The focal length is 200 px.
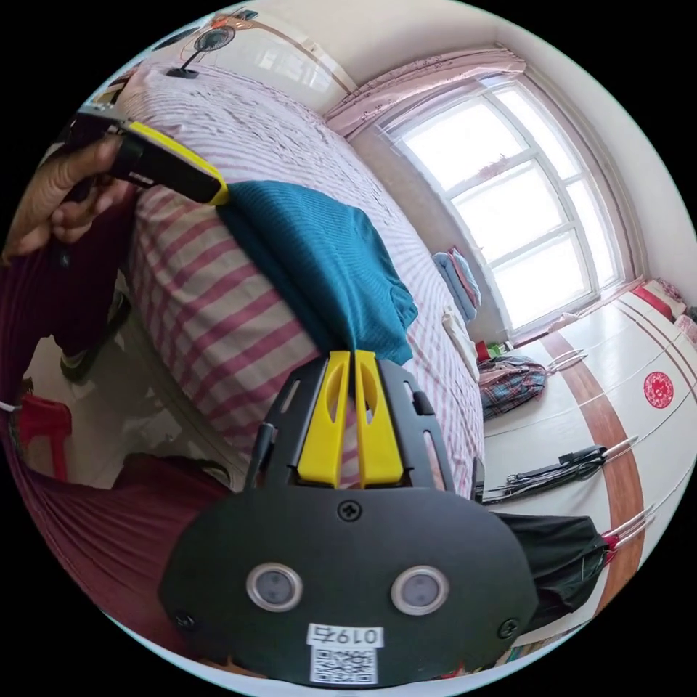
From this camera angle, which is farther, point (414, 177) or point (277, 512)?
point (414, 177)

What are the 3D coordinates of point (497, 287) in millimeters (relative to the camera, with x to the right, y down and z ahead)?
(1816, -828, 2063)

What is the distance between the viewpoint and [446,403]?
48.1 cm

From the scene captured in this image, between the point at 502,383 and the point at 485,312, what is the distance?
3.645ft

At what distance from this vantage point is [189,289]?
176 mm

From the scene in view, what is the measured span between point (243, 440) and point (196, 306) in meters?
0.226

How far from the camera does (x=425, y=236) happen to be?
6.598ft

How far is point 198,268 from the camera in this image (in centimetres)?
17.5

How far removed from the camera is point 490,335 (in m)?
2.285

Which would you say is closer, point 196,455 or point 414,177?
point 196,455

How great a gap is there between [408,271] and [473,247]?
6.133ft

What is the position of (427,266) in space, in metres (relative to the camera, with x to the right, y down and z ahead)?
(0.521, -0.601, 1.263)

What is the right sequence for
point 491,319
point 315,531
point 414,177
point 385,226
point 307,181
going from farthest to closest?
point 491,319 > point 414,177 > point 385,226 > point 307,181 > point 315,531

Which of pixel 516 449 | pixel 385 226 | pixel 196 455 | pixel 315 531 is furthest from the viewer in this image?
pixel 516 449

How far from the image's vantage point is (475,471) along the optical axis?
530 mm

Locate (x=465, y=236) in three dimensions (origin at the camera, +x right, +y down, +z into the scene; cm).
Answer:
(128.6, -132.7, 186.6)

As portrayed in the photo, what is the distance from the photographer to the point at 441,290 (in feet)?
4.185

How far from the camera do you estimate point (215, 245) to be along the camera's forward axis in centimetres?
17.8

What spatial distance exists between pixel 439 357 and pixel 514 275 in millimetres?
2533

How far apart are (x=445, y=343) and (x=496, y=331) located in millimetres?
2132

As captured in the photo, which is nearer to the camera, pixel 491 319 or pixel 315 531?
pixel 315 531

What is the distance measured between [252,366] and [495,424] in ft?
6.400

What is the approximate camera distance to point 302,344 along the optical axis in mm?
216
